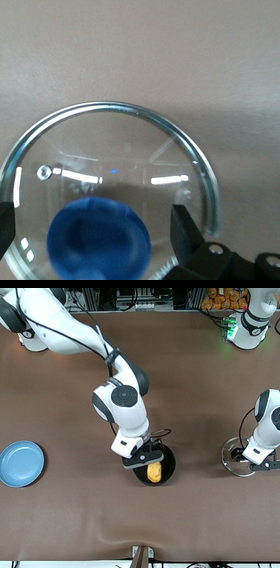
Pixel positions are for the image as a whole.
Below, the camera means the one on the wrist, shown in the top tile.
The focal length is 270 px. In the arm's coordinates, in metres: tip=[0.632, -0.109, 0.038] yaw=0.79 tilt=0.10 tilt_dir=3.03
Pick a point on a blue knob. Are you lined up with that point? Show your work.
Blue knob: at (99, 239)
Spot straight below the gripper: (93, 218)
Gap right in the picture ≈ 0.004 m
Gap up in the picture ≈ -0.011 m
Picture right, in the arm's axes = (cos(yaw), sin(yaw)) = (cos(0.79), sin(0.79)) = (0.704, 0.710)
Picture up, in the arm's axes = (-sin(yaw), cos(yaw)) = (-0.710, 0.704)
Move = gap right × picture right + gap up × picture up = 0.004 × (0.704, 0.710) + (-0.011) × (-0.710, 0.704) = (0.011, -0.005) m
Target = tip + move = (0.632, -0.109) + (0.011, -0.005) = (0.643, -0.114) m
Length of the move = √(0.011² + (-0.005)²) = 0.012 m
Lined up (within 0.02 m)? 0.012 < 0.02, so yes
